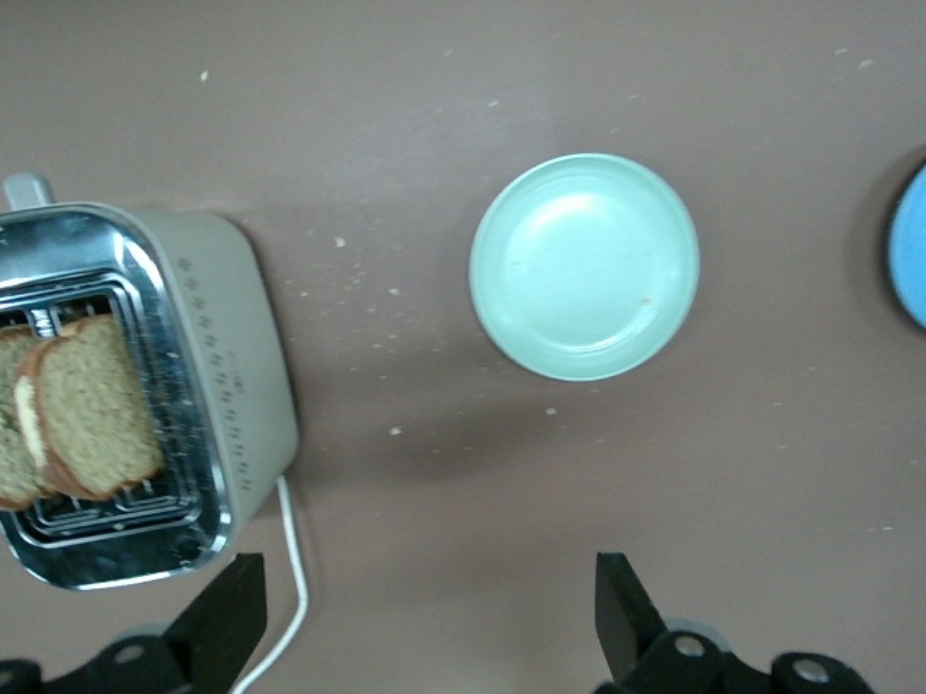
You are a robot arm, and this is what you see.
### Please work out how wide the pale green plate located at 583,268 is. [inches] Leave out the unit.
8.0

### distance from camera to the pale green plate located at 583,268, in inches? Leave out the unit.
20.1

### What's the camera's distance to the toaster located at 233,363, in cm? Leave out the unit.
40.1

